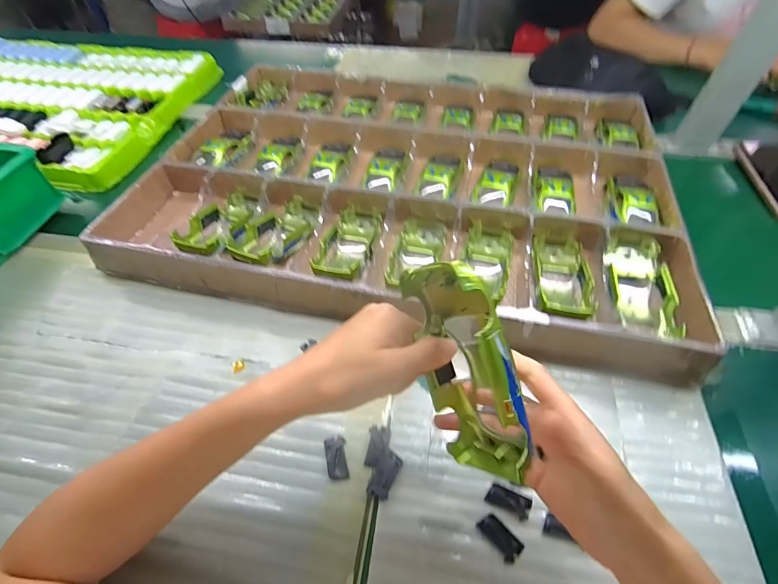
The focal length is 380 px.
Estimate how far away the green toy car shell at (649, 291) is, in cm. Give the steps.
Edges: (625, 233), (659, 335)
Physical size ≈ 11.2 cm
Size in the image = √((659 − 625)² + (335 − 233)²) = 108 px
Depth = focal length × physical size ÷ size in the image = 380 × 11.2 ÷ 108 = 39.4 cm
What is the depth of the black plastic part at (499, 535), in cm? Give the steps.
Edges: (481, 518), (518, 557)
Physical size ≈ 4.0 cm
Size in the image = √((518 − 481)² + (557 − 518)²) = 54 px
Depth = focal length × physical size ÷ size in the image = 380 × 4.0 ÷ 54 = 28.1 cm
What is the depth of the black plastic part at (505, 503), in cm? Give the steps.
Edges: (488, 490), (529, 511)
Physical size ≈ 3.7 cm
Size in the image = √((529 − 488)² + (511 − 490)²) = 46 px
Depth = focal length × physical size ÷ size in the image = 380 × 3.7 ÷ 46 = 30.6 cm
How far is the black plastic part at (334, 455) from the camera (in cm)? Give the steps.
Edges: (333, 435), (339, 480)
Physical size ≈ 3.9 cm
Size in the image = √((339 − 333)² + (480 − 435)²) = 45 px
Depth = focal length × physical size ÷ size in the image = 380 × 3.9 ÷ 45 = 32.9 cm
